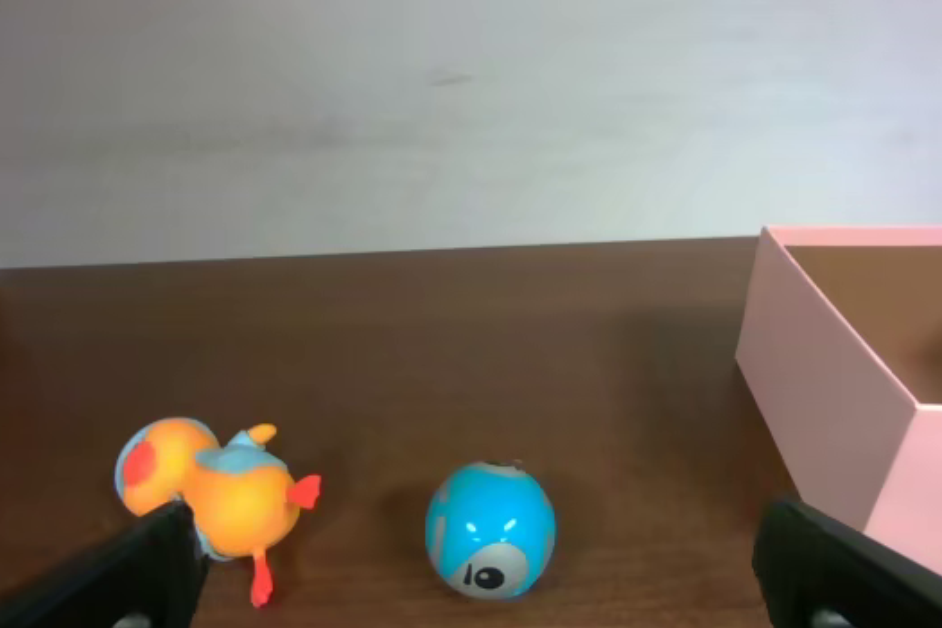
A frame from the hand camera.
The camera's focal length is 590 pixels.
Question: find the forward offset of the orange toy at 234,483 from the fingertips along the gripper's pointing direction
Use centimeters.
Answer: About 14.1 cm.

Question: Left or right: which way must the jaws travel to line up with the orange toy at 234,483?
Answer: Left.

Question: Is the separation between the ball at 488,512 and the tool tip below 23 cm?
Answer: Yes.

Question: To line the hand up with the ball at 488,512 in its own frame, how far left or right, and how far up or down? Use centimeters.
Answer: 0.2 cm right; 10.6 cm down.

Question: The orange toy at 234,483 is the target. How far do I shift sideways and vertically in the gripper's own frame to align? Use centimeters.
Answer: 11.8 cm left; 11.5 cm down.

